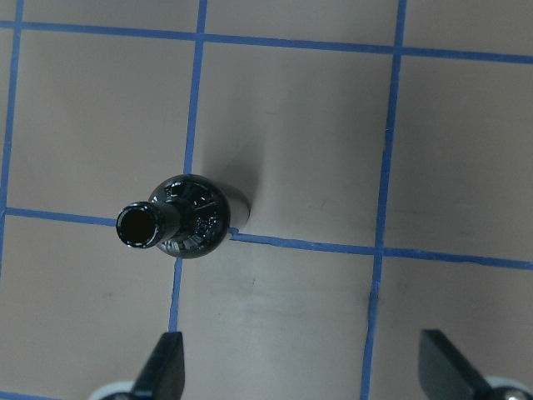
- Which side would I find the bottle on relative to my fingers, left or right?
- For the bottle, it's left.
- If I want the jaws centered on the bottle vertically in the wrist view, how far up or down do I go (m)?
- Just 0.032 m up.
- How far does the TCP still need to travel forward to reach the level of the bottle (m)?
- The bottle is 0.124 m ahead.
